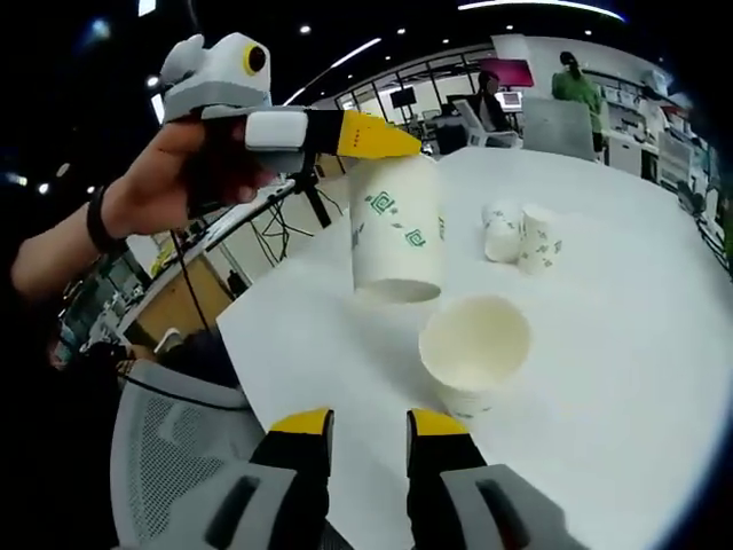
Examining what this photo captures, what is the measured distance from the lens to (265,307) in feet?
1.41

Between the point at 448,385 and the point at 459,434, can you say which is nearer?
the point at 459,434

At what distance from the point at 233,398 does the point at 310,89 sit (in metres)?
6.62

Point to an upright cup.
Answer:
(474, 347)

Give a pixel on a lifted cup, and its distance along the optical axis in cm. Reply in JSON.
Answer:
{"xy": [397, 243], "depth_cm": 12.4}

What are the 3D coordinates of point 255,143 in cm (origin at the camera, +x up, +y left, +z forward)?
(8.1, 6.1, 10.2)

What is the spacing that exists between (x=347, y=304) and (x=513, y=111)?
2.81 meters

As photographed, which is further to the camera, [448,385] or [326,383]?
[326,383]

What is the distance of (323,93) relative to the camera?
15.060 feet

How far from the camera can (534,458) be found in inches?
5.07

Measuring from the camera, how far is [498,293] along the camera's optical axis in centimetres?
27.5

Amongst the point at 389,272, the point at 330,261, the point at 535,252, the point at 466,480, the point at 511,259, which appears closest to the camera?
the point at 466,480

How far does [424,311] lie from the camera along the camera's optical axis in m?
0.30

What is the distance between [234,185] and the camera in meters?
0.14

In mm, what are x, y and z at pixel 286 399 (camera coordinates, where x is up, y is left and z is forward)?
(-131, 100, 262)

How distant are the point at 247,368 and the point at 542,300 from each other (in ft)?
1.38

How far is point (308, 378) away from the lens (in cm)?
27.7

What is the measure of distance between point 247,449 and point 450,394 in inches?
9.87

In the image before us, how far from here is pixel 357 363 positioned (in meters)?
0.27
